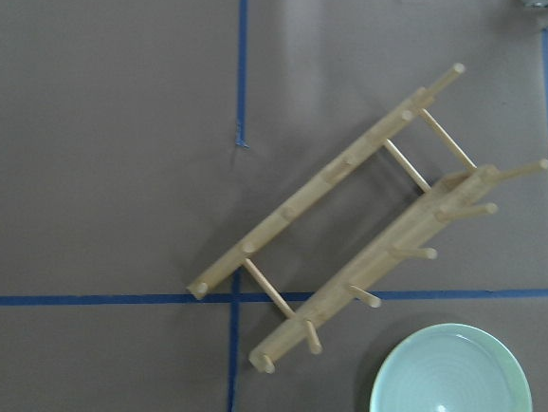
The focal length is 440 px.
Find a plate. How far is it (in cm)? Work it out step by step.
Location: (449, 366)
Endpoints: (381, 367), (520, 367)
Apparent size = 520 - 381 = 139 px
True size ≈ 16.4 cm
Distance = focal length · true size / apparent size = 440 · 16.4 / 139 = 51.9 cm
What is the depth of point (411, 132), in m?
0.539
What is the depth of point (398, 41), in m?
0.566
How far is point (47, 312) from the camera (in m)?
0.479
